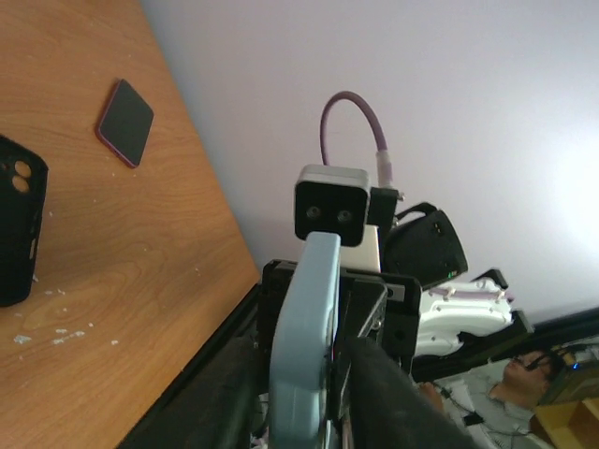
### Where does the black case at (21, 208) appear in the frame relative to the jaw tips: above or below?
Above.

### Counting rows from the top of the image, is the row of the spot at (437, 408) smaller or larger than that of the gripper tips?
Larger.

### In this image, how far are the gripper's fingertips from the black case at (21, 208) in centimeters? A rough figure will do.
33cm.

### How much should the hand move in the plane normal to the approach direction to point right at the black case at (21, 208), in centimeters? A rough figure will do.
25cm to the left; 5cm down.

